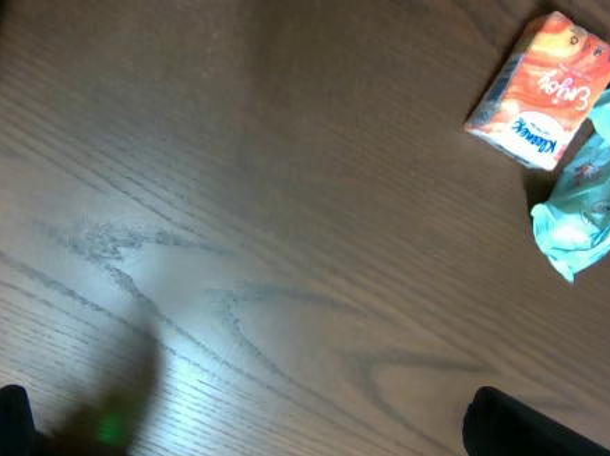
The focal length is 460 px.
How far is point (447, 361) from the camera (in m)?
0.34
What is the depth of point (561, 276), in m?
0.32
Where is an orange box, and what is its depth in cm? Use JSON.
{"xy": [561, 64], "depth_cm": 25.2}
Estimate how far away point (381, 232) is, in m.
0.31
